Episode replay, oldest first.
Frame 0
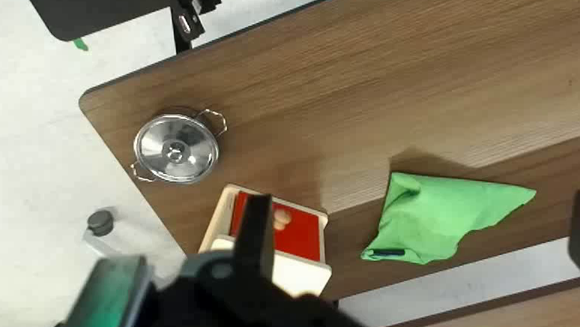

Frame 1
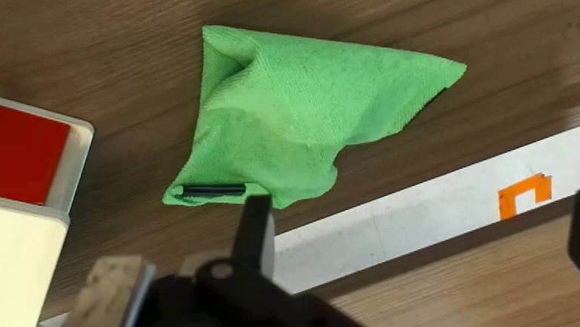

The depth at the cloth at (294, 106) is 38.5 cm.
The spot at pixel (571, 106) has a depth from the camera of 45.3 cm.
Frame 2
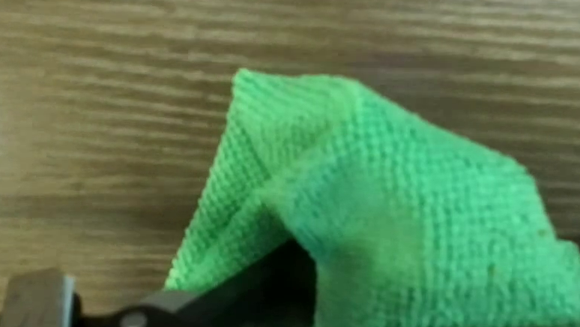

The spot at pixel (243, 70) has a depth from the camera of 13.2 cm.
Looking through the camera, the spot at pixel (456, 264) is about 10.8 cm away.
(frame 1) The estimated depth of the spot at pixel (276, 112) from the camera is 39.5 cm.
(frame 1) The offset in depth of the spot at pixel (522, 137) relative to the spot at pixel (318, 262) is -104.8 cm.
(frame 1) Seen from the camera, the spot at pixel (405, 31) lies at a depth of 39.9 cm.
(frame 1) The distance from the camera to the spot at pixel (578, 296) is 44.1 cm.
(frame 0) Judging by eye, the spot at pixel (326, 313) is 9.3 cm from the camera.
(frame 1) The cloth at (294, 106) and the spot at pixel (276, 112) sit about 1.6 cm from each other.
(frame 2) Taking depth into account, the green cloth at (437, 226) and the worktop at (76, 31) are 9.7 cm apart.
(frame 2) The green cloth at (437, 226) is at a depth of 11.0 cm.
